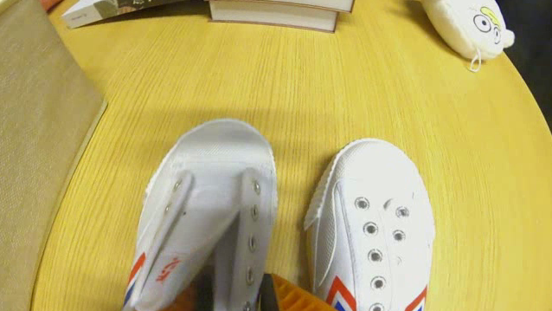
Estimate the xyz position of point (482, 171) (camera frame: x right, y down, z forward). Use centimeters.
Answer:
(21.9, 1.6, 24.1)

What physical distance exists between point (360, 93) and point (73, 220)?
0.310 metres

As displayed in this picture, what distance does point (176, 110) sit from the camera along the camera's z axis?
0.850 feet

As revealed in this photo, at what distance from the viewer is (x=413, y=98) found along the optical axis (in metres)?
0.286

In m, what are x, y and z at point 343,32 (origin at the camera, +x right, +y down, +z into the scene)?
(0.096, -0.190, 0.345)

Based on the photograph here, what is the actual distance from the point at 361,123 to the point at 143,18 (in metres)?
0.356

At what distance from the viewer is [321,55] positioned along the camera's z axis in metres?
0.313

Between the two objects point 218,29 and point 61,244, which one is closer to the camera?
point 61,244

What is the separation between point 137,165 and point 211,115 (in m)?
0.086

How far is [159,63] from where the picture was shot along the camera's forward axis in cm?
29.5

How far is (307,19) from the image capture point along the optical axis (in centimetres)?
33.0

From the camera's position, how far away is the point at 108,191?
0.212m

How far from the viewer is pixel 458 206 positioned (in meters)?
0.220

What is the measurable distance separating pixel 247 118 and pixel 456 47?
1.136 ft

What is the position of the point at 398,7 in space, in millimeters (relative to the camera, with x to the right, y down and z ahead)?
(233, -308, 417)

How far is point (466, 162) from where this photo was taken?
0.806 ft

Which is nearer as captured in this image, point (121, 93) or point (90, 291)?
point (90, 291)

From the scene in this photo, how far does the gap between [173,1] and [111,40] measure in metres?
0.109

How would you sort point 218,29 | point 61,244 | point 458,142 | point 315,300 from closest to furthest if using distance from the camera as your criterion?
point 315,300 → point 61,244 → point 458,142 → point 218,29

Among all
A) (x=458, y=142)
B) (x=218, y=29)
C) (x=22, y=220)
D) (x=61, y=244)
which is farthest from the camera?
(x=218, y=29)

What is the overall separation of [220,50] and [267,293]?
29.3 cm

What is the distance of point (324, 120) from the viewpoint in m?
0.260

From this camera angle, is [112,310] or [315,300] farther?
[112,310]
